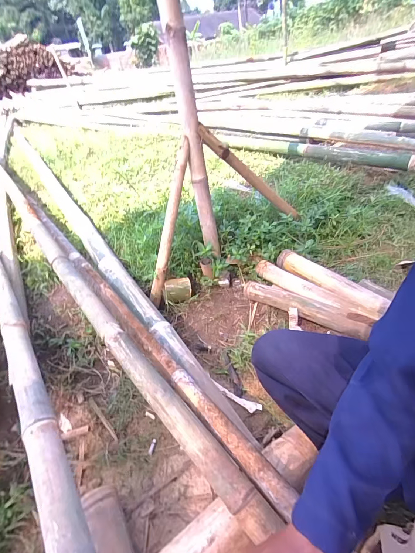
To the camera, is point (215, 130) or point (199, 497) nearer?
point (199, 497)

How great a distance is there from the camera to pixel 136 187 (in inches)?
66.55

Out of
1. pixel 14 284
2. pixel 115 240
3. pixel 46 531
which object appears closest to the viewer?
pixel 46 531

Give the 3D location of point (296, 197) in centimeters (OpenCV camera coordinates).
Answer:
(39.8, -35.1, 125.5)

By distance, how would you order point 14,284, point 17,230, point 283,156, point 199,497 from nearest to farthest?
point 199,497 < point 14,284 < point 17,230 < point 283,156

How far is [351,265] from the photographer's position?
3.442 ft

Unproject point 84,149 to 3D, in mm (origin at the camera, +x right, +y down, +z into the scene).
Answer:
(-955, -998, 2278)

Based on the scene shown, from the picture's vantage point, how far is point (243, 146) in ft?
6.199

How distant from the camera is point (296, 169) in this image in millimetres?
1555

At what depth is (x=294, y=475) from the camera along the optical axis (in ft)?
1.610

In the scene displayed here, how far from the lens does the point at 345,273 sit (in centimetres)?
102.6

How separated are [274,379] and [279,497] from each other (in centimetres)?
17.3

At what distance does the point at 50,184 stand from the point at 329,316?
179.3 centimetres

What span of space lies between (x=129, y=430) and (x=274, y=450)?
15.23 inches

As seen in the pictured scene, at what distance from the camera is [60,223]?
146.3 centimetres

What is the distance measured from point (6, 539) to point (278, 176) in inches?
62.53

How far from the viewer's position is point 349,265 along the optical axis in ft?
3.456

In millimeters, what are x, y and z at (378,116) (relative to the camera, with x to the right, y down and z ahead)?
(1099, -1024, 1782)

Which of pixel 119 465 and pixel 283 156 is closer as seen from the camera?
pixel 119 465

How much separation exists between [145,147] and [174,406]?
2090mm

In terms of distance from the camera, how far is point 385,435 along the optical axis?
11.72 inches

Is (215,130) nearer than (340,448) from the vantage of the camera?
No

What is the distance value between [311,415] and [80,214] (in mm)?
1348
